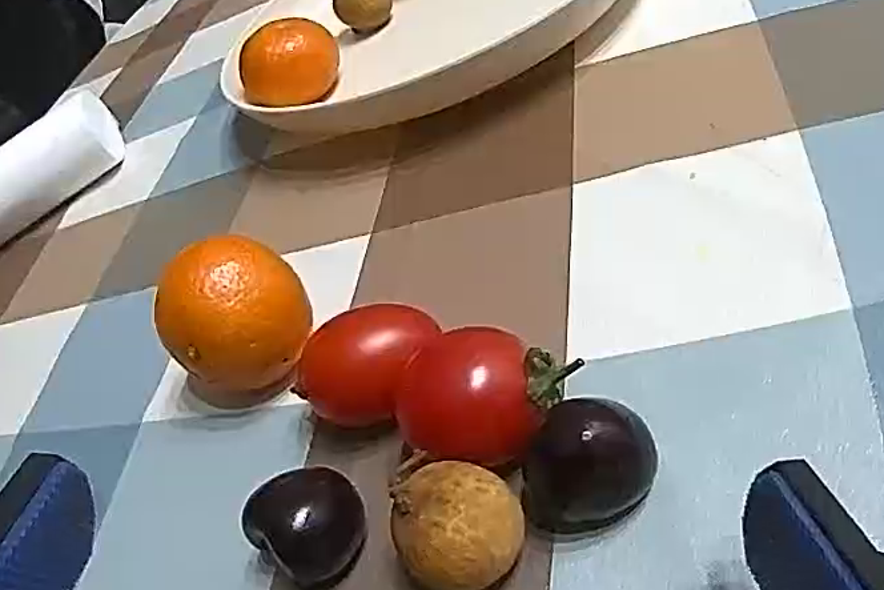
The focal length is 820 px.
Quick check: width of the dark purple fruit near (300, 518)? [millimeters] 26 mm
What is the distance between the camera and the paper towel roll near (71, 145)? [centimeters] 41 cm
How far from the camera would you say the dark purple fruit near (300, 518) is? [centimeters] 17 cm
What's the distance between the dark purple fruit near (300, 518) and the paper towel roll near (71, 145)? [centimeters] 31 cm
